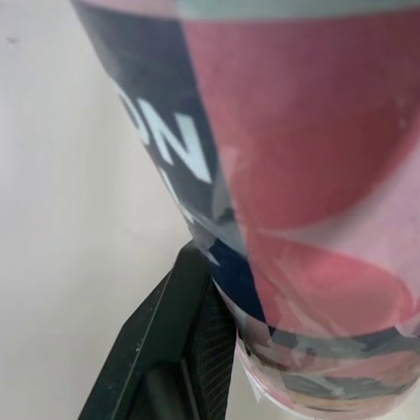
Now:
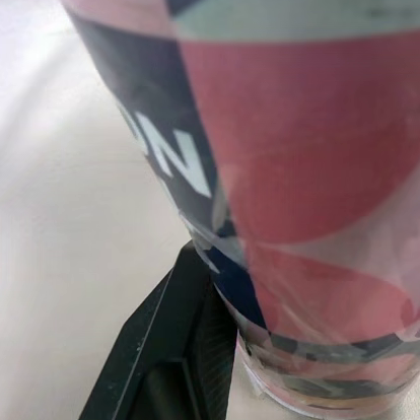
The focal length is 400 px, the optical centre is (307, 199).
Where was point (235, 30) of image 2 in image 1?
moved
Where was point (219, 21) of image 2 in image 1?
moved
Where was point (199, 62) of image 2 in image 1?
moved
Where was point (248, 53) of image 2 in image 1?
moved
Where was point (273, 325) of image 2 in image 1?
on the gripper
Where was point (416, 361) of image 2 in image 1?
on the gripper
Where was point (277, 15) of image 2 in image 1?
moved
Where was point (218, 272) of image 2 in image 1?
on the gripper
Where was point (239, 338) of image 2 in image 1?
on the gripper
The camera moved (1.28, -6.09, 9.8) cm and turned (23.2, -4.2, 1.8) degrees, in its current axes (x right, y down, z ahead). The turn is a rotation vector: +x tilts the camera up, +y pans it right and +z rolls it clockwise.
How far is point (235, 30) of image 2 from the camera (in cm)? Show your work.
In image 1: it moved, so can't triangulate
Estimated depth ~ 3.8 cm
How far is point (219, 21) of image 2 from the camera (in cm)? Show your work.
In image 1: it moved, so can't triangulate
Estimated depth ~ 3.8 cm
